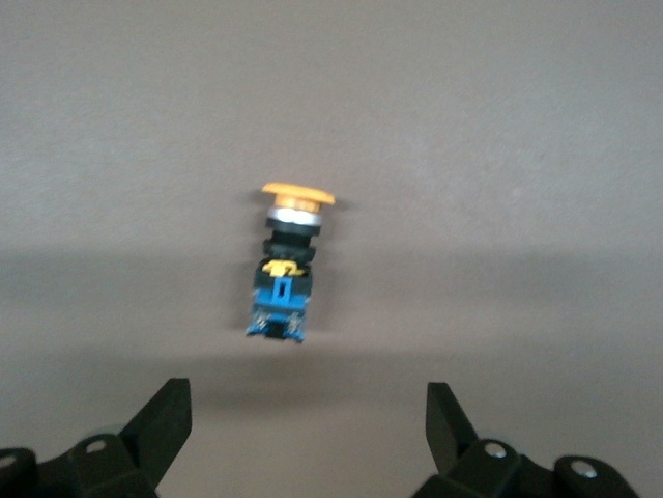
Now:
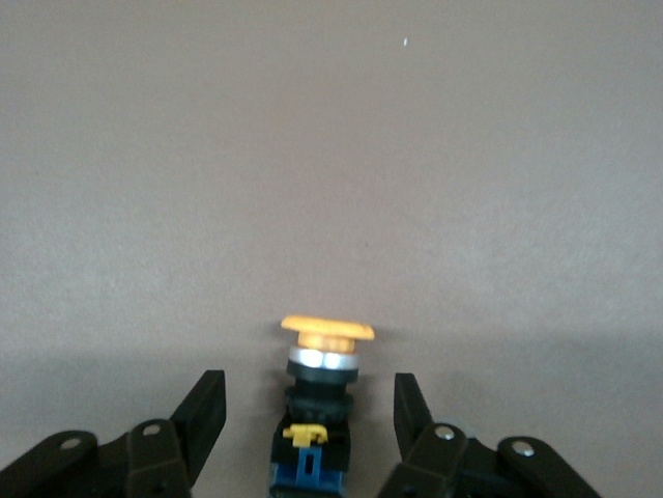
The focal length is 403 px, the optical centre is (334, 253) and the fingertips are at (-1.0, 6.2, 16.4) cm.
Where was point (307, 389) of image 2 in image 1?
[281, 238]
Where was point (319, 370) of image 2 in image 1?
[291, 224]
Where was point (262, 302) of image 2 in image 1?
[244, 172]
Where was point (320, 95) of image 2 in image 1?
out of view
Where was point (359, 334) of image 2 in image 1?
[324, 199]
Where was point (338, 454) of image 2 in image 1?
[303, 284]
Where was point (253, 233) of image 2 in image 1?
[236, 113]
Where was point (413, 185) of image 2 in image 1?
[376, 81]
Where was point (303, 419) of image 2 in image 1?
[278, 258]
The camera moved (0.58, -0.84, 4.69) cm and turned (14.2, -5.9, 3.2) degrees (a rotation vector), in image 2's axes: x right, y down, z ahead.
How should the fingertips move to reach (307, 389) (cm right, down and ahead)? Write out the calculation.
Same point in image 1: (281, 238)
Lens distortion: small
With the camera's turn undone = (281, 238) rotated by (-14.2, 5.9, -3.2) degrees = (324, 341)
Parallax in y = 341 - 389 = -48 px
Pixels from centre = 341 - 253 = 88 px
Depth = (focal length * move down - pixels from centre * move ahead) / parallax = (403 * (-0.84) - 88 * 4.69) / (-48) = (-338.52 - 412.72) / (-48) = -751.24 / (-48) = 15.7 cm
Right of the camera = (x - centre x) * depth / focal length = (307 - 334) * 15.7 / 403 = -1.1 cm
Down from the camera = (y - centre y) * depth / focal length = (389 - 253) * 15.7 / 403 = 5.3 cm
Offset = (right, down, depth) - fingertips = (-1.1, 5.3, 15.7) - (-1.0, 6.2, 16.4) = (-0.1, -0.9, -0.7) cm
Between the fingers? yes
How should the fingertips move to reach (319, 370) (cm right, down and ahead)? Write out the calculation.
Same point in image 1: (291, 224)
Lens distortion: small
With the camera's turn undone = (291, 224) rotated by (-14.2, 5.9, -3.2) degrees = (334, 326)
Parallax in y = 326 - 370 = -44 px
Pixels from centre = 326 - 253 = 73 px
Depth = (focal length * move down - pixels from centre * move ahead) / parallax = (403 * (-0.84) - 73 * 4.69) / (-44) = (-338.52 - 342.37) / (-44) = -680.89 / (-44) = 15.5 cm
Right of the camera = (x - centre x) * depth / focal length = (319 - 334) * 15.5 / 403 = -0.6 cm
Down from the camera = (y - centre y) * depth / focal length = (370 - 253) * 15.5 / 403 = 4.5 cm
Offset = (right, down, depth) - fingertips = (-0.6, 4.5, 15.5) - (-1.0, 6.2, 16.4) = (0.4, -1.7, -0.9) cm
Between the fingers? maybe
